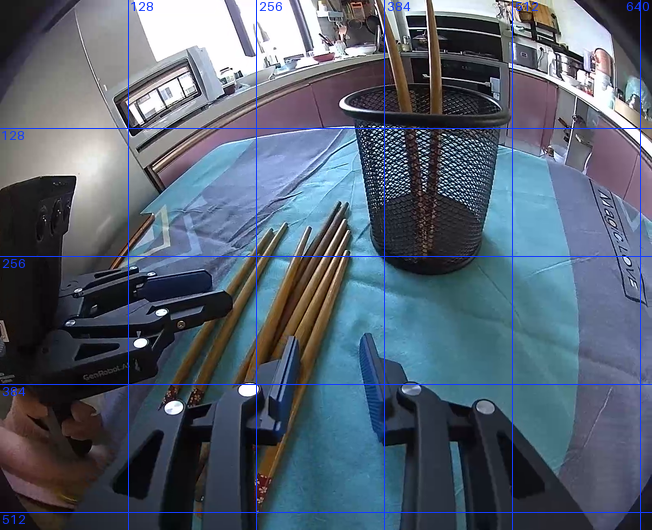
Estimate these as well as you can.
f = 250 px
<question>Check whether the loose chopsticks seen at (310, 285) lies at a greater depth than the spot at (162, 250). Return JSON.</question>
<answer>{"estimate": false}</answer>
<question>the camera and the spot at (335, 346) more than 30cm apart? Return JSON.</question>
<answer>{"estimate": false}</answer>
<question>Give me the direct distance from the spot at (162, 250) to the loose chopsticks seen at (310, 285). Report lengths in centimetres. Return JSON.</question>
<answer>{"estimate_cm": 19.9}</answer>
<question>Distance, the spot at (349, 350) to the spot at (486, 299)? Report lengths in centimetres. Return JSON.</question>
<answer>{"estimate_cm": 8.5}</answer>
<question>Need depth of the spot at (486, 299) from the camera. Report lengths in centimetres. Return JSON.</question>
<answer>{"estimate_cm": 12.5}</answer>
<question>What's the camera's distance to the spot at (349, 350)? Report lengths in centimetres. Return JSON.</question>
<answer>{"estimate_cm": 12.9}</answer>
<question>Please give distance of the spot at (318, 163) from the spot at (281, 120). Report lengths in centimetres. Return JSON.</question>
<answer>{"estimate_cm": 67.6}</answer>
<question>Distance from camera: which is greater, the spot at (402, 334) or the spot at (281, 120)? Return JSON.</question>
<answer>{"estimate": "spot at (281, 120)"}</answer>
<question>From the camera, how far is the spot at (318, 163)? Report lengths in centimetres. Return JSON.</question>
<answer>{"estimate_cm": 26.0}</answer>
